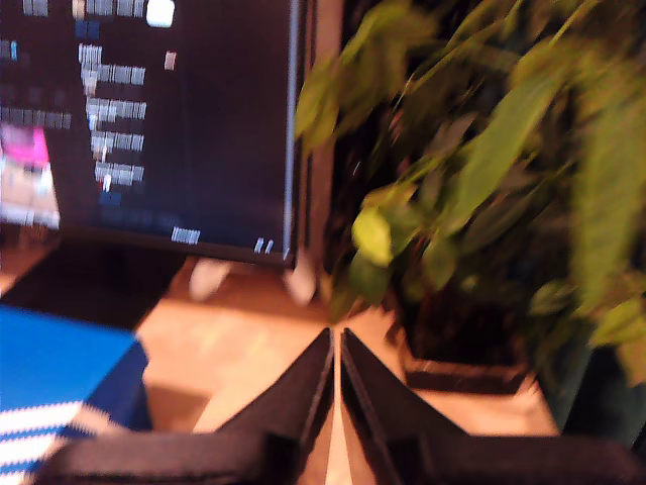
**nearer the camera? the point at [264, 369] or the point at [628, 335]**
The point at [628, 335]

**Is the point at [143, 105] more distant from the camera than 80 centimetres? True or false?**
False

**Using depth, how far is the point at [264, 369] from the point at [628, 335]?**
33.8 centimetres

